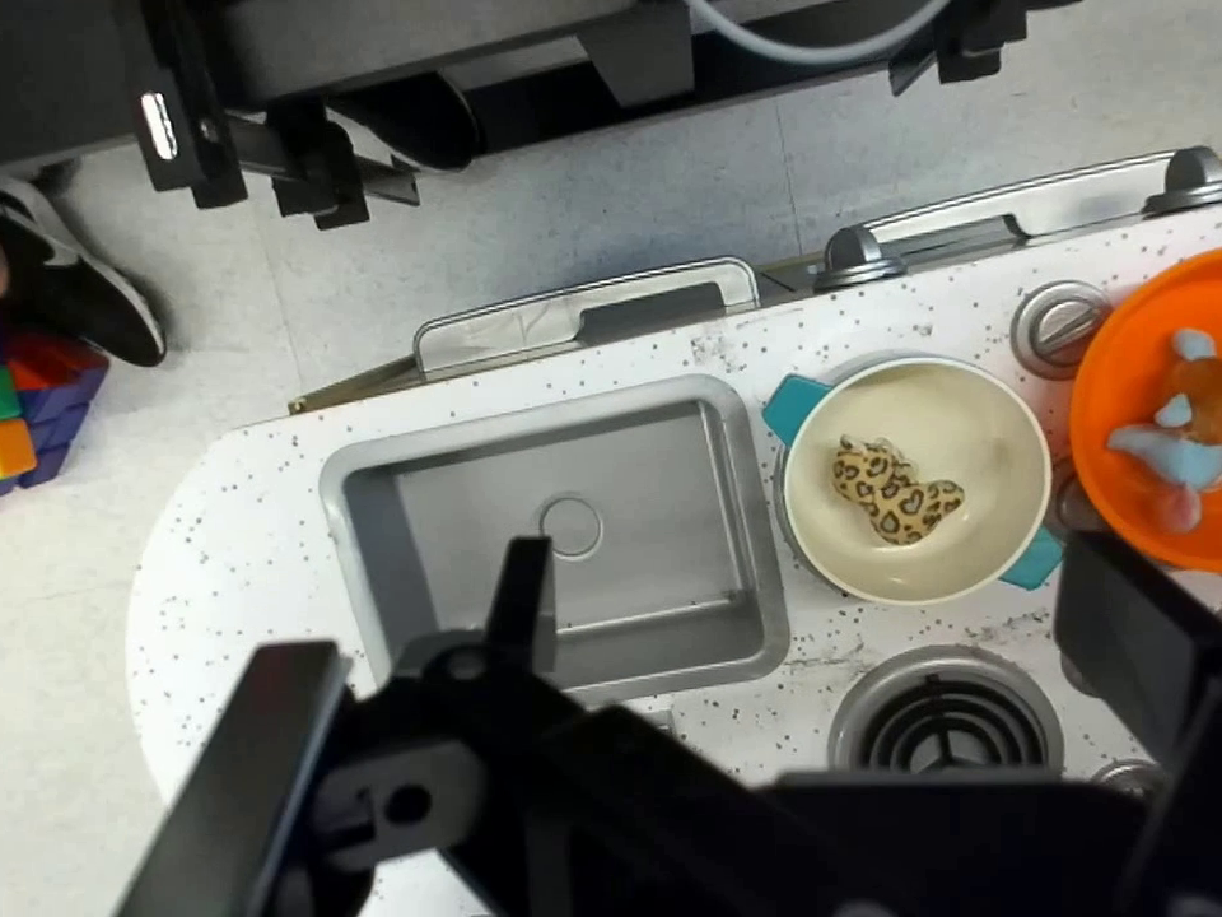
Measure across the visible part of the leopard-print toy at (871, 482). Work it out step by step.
Real size ≈ 6.6 cm
Endpoints: (834, 459), (938, 523)
Apparent size = √((938 − 834)² + (523 − 459)²) = 122 px
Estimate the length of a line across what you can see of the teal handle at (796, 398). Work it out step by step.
Real size ≈ 3.4 cm
Endpoints: (773, 431), (810, 379)
Apparent size = √((810 − 773)² + (431 − 379)²) = 64 px
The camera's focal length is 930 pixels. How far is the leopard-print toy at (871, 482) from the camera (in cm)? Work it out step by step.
Distance from the camera = focal length × real size / apparent size = 930 × 6.6 / 122 = 50.3 cm
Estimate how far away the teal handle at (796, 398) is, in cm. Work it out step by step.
Distance from the camera = focal length × real size / apparent size = 930 × 3.4 / 64 = 49.4 cm
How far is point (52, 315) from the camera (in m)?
1.022
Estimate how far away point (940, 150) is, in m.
1.049
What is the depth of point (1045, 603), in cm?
55.6
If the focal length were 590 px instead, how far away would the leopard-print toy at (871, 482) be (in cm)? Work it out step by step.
Distance from the camera = focal length × real size / apparent size = 590 × 6.6 / 122 = 31.9 cm
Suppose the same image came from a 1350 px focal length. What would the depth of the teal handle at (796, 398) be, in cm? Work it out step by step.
Distance from the camera = focal length × real size / apparent size = 1350 × 3.4 / 64 = 71.7 cm
